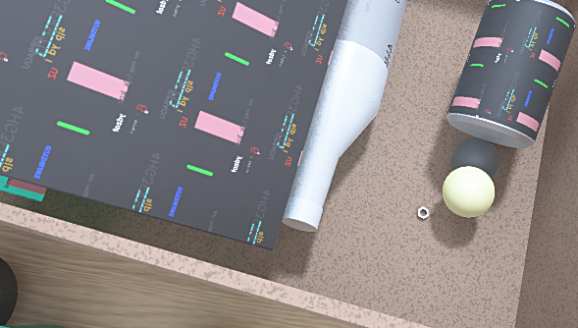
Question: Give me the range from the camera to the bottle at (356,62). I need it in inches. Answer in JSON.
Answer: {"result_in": 16.9}

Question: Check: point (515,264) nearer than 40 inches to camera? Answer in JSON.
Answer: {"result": true}

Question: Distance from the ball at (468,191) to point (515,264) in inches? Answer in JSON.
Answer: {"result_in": 3.9}

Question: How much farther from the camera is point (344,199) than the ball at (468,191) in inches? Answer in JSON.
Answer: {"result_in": 2.6}

